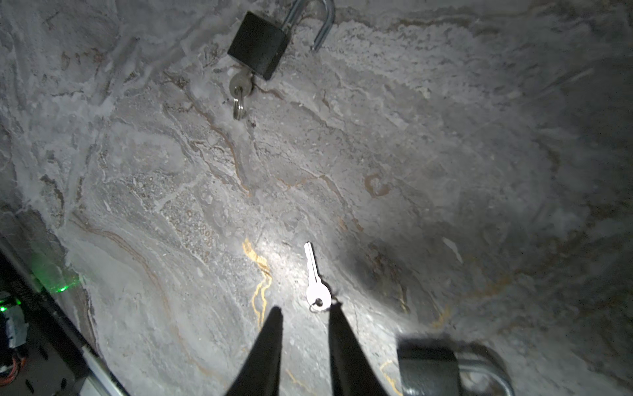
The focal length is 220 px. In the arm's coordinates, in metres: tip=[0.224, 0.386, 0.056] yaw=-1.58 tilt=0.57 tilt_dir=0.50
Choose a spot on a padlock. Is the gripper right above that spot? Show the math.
Padlock: at (260, 42)
Where the gripper would land: (325, 280)
Gap right in the picture ≈ -0.037 m
Gap up in the picture ≈ 0.140 m
Picture right, in the arm's axes = (cos(yaw), sin(yaw)) = (cos(-1.58), sin(-1.58)) = (-0.009, -1.000)
Picture up, in the arm's axes = (-sin(yaw), cos(yaw)) = (1.000, -0.009)
Move = gap right × picture right + gap up × picture up = -0.037 × (-0.009, -1.000) + 0.140 × (1.000, -0.009) = (0.140, 0.036) m
Target = tip + move = (0.224, 0.386) + (0.140, 0.036) = (0.364, 0.422) m
Length of the move = √(0.140² + 0.036²) = 0.145 m
Lined up (within 0.02 m)? 0.145 ≥ 0.02, so no
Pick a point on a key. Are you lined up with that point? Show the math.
Key: at (317, 292)
Where the gripper would land: (325, 280)
Gap right in the picture ≈ -0.005 m
Gap up in the picture ≈ -0.008 m
Picture right, in the arm's axes = (cos(yaw), sin(yaw)) = (cos(-1.58), sin(-1.58)) = (-0.009, -1.000)
Picture up, in the arm's axes = (-sin(yaw), cos(yaw)) = (1.000, -0.009)
Move = gap right × picture right + gap up × picture up = -0.005 × (-0.009, -1.000) + (-0.008) × (1.000, -0.009) = (-0.008, 0.005) m
Target = tip + move = (0.224, 0.386) + (-0.008, 0.005) = (0.216, 0.391) m
Length of the move = √((-0.008)² + 0.005²) = 0.009 m
Lined up (within 0.02 m)? 0.009 < 0.02, so yes
